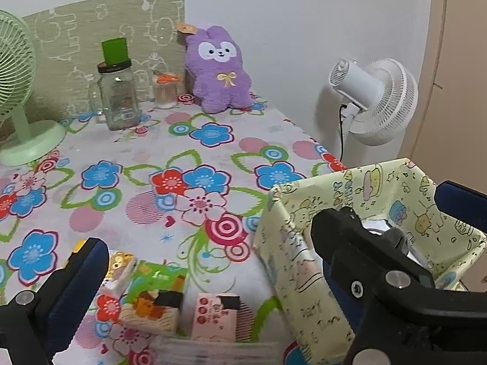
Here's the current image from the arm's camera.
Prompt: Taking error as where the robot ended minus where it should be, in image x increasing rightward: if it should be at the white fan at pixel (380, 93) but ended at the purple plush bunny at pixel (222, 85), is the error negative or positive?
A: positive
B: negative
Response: B

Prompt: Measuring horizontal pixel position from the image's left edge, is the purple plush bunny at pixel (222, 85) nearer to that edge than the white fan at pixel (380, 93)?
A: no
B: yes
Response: B

